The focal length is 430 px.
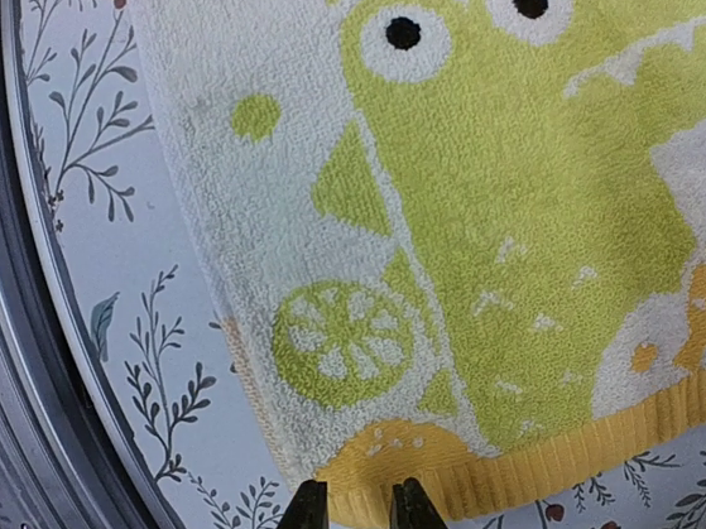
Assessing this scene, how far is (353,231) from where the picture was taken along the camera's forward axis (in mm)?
108

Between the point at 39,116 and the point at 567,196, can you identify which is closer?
the point at 567,196

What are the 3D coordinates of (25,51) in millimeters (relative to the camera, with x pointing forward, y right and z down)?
(124, -132, -87)

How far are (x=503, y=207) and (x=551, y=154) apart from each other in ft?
0.061

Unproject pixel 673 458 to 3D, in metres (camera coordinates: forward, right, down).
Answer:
(0.102, 0.104, 0.062)

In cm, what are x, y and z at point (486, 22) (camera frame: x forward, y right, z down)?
(9.5, 3.4, -6.2)

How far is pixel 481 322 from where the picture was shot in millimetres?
105

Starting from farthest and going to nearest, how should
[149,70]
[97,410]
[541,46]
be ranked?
1. [97,410]
2. [149,70]
3. [541,46]

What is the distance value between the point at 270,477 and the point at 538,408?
8.6 centimetres

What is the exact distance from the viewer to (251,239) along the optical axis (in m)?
0.114

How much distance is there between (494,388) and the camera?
10.7cm

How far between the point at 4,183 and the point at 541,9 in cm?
21.2

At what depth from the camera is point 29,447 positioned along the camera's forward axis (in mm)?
151

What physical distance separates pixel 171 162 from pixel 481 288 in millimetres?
94

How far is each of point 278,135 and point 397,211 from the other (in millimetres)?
37

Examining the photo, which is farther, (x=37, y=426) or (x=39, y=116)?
(x=37, y=426)

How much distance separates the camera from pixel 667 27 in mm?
85

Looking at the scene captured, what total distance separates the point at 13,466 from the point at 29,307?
0.306 ft

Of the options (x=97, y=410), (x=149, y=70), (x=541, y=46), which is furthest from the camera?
(x=97, y=410)

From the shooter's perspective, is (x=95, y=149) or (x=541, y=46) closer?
(x=541, y=46)

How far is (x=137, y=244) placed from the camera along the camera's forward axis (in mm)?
124

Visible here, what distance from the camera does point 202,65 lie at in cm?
10.9

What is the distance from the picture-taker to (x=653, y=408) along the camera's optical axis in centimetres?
10.0
